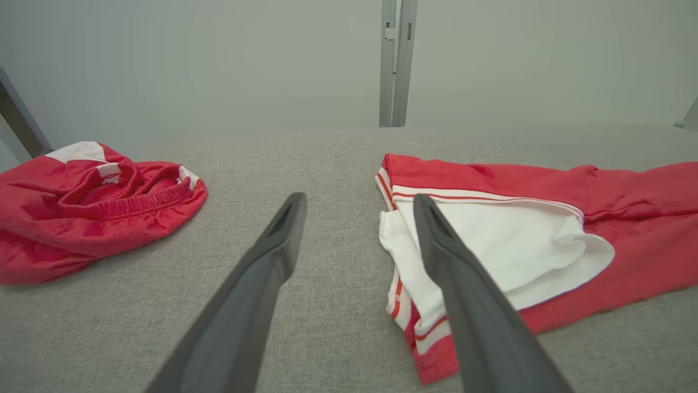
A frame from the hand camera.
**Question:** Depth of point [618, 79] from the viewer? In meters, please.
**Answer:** About 0.720 metres.

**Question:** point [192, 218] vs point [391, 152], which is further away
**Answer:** Point [391, 152] is further.

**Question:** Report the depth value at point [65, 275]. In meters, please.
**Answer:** Roughly 0.221 metres.

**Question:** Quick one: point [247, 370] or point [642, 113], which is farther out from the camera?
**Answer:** Point [642, 113], by depth.

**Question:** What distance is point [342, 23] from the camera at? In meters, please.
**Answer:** Roughly 0.628 metres.

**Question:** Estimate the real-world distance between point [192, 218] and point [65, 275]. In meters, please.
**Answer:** About 0.112 metres, straight-line.

